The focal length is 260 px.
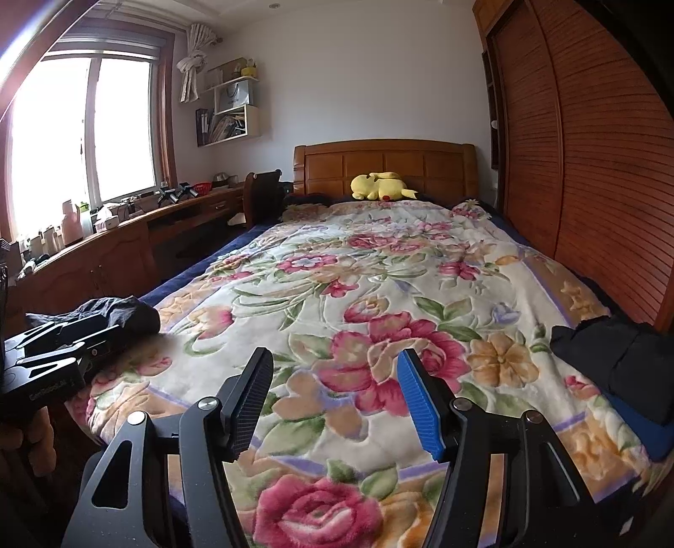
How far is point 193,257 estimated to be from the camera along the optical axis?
4.768 feet

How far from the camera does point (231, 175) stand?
210.3 cm

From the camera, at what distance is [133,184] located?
135.2 cm

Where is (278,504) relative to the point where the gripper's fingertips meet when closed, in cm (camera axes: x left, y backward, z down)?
(5.1, -3.8, 15.8)

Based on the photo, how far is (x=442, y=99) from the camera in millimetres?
1464

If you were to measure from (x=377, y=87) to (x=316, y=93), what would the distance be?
477 mm

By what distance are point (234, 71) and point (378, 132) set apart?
1.383m

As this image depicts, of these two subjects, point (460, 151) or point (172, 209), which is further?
point (460, 151)

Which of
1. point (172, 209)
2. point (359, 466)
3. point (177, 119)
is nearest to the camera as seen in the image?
point (359, 466)

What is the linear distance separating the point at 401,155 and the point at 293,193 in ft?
2.734

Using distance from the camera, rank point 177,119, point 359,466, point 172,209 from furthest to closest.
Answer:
point 177,119 → point 172,209 → point 359,466

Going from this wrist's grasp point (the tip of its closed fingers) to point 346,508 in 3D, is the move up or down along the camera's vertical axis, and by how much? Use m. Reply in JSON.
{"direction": "down", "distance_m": 0.154}

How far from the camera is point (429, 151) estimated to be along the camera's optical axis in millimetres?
1628

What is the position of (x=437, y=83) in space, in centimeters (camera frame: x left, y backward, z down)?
(-77.8, -141.1, -152.7)

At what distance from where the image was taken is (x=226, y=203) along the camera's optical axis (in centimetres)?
173.2

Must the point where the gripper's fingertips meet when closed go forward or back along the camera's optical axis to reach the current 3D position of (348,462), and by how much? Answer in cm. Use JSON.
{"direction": "forward", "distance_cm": 7.9}

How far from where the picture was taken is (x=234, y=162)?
204.1cm

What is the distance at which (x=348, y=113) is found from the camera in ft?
5.531

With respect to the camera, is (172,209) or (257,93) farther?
(257,93)

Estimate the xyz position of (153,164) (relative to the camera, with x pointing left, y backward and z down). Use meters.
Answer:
(1.375, -1.464, -0.917)

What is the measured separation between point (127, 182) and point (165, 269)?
800mm

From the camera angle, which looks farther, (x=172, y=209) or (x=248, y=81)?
(x=248, y=81)

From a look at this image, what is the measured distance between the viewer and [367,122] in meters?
1.687

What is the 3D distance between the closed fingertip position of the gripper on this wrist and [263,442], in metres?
0.184

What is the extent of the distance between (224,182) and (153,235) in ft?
3.670

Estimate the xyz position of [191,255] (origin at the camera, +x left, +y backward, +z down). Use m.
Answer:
(0.895, -1.459, -0.192)

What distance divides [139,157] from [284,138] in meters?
1.185
